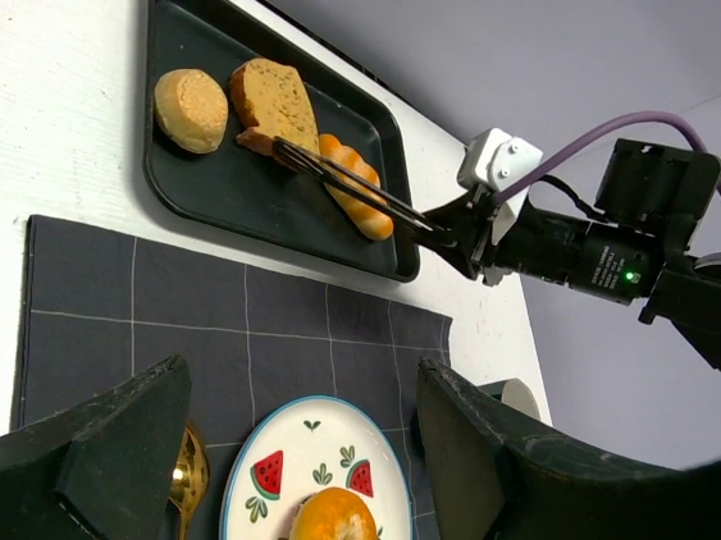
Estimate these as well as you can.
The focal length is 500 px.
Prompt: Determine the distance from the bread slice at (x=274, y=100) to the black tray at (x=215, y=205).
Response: ~135 mm

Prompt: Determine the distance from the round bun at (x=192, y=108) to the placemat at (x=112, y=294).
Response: ~160 mm

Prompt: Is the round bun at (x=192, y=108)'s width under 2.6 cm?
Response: no

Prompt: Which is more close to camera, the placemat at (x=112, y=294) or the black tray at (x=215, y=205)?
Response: the placemat

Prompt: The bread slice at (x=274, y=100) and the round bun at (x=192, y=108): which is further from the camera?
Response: the bread slice

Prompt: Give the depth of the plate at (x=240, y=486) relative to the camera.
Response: ~358 mm

